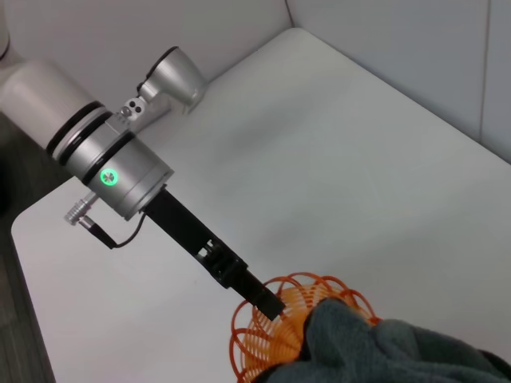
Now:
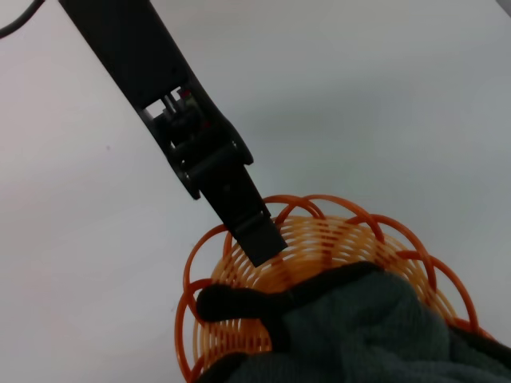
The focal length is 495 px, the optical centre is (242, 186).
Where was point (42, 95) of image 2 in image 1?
[148, 255]
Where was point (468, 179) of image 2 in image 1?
[427, 244]
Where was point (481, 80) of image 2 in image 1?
[422, 176]
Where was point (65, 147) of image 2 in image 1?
[167, 284]
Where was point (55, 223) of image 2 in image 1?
[169, 333]
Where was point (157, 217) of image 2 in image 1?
[230, 315]
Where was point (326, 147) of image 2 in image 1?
[328, 244]
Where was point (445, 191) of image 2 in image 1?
[413, 255]
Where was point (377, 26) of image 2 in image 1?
[345, 159]
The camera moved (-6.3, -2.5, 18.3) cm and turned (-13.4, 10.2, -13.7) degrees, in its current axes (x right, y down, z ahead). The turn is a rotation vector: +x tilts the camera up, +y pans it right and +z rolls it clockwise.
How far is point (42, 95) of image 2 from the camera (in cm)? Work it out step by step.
In image 1: (148, 255)
Lens distortion: small
Corrected for the turn = (148, 255) rotated by (13.4, -10.2, 13.7) degrees = (52, 103)
Shift in x = 52 - 42 = 10 px
Pixels from centre = 52 - 242 = -190 px
Depth = (focal length * move right - pixels from centre * move ahead) / shift = (495 * (-6.3) - (-190) * 18.3) / 10 = (-3118.5 - (-3477)) / 10 = 358.5 / 10 = 35.9 cm
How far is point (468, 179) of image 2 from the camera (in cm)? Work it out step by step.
In image 1: (427, 244)
Lens distortion: small
Corrected for the turn = (427, 244) rotated by (13.4, -10.2, 13.7) degrees = (327, 158)
Shift in x = 327 - 468 = -141 px
Pixels from centre = 327 - 242 = 85 px
Depth = (focal length * move right - pixels from centre * move ahead) / shift = (495 * (-6.3) - 85 * 18.3) / (-141) = (-3118.5 - 1555.5) / (-141) = -4674 / (-141) = 33.1 cm
